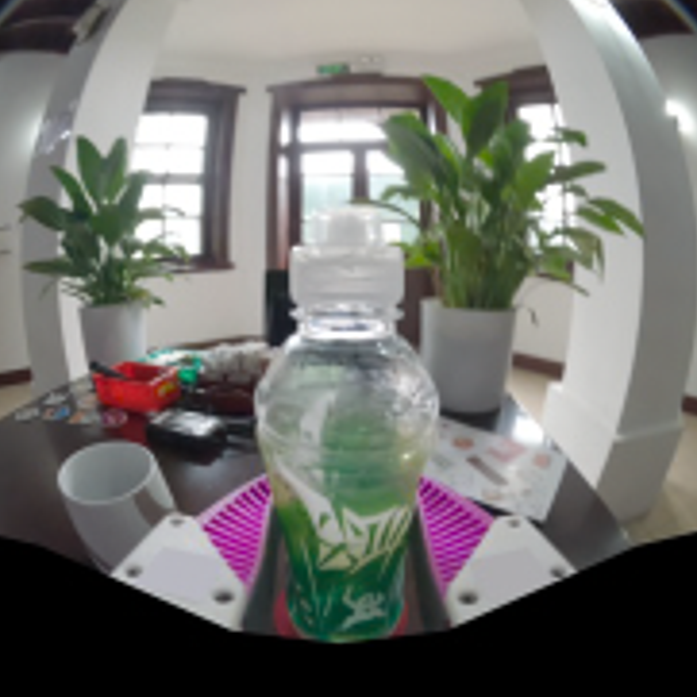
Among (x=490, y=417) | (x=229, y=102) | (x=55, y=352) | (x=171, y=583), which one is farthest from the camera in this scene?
(x=229, y=102)

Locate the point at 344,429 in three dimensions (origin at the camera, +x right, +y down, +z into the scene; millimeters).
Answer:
(-1, 20, 81)

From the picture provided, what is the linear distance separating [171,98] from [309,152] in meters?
1.56

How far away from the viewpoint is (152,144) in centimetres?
224.3

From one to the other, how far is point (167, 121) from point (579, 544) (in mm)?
3643

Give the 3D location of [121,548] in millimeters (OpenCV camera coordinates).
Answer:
(-149, 136, 152)

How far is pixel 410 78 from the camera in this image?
2344 mm

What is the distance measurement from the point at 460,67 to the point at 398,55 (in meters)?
0.62

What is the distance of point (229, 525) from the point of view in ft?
0.31

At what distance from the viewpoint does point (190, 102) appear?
2.33m

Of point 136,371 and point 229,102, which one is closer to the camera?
point 136,371

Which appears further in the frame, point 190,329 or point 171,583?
point 190,329

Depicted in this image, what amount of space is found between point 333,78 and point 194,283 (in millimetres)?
2375

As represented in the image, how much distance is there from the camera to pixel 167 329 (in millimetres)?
2782

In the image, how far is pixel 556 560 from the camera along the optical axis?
2.51 inches

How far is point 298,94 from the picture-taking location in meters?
2.55

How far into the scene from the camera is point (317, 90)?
2.50 m

